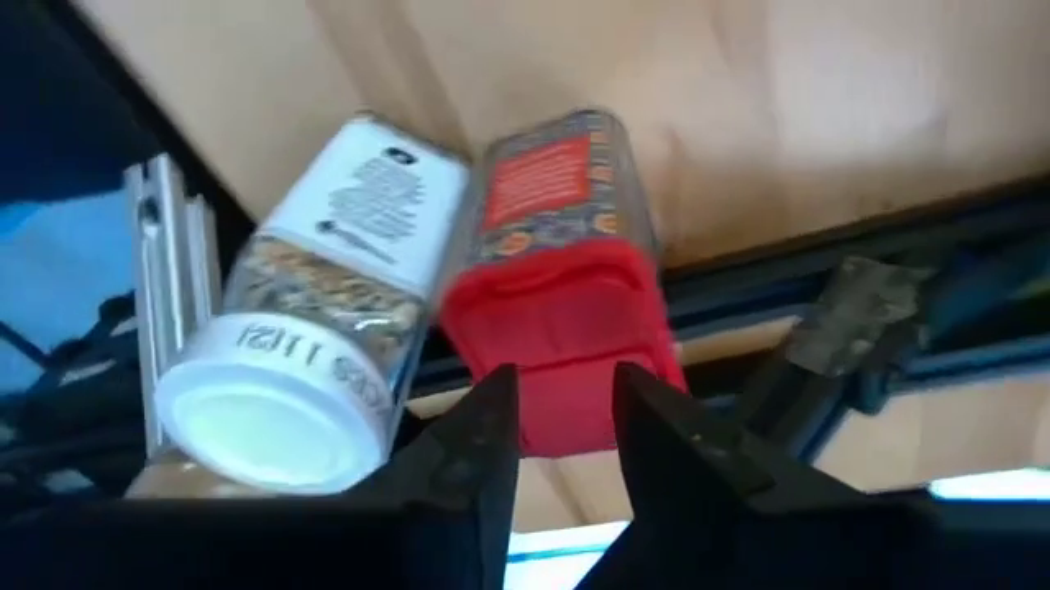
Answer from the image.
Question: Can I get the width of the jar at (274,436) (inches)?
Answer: Around 2.0 inches, I'd say.

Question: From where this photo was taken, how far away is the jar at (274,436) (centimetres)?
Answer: It's about 12.1 centimetres away.

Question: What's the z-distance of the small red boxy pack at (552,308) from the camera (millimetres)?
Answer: It's 119 millimetres away.

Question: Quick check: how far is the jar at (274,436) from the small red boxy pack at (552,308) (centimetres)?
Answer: Close to 7.0 centimetres.

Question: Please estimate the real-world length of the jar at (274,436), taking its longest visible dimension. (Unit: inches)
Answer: Roughly 4.3 inches at its longest.

